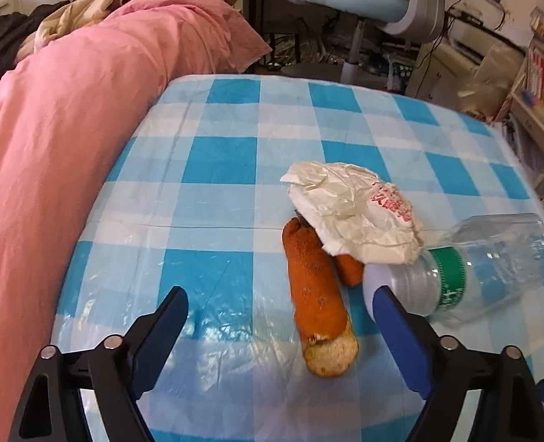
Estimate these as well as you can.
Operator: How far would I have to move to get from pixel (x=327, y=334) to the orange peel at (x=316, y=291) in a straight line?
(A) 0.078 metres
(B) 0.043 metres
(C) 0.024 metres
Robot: (C) 0.024 metres
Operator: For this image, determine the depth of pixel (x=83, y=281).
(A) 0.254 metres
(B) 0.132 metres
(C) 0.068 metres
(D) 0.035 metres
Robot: (B) 0.132 metres
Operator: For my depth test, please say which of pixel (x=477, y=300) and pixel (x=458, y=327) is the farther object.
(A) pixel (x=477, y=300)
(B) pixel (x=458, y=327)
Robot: (B) pixel (x=458, y=327)
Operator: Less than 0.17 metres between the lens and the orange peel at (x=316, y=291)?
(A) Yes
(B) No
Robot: (A) Yes
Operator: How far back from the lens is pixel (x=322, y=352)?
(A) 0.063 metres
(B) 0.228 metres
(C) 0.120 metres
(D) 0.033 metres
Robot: (C) 0.120 metres
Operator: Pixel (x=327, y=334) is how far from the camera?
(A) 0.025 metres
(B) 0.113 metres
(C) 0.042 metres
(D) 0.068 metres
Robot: (B) 0.113 metres
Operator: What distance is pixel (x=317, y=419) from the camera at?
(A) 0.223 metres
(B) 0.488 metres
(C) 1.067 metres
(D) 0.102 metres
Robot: (D) 0.102 metres
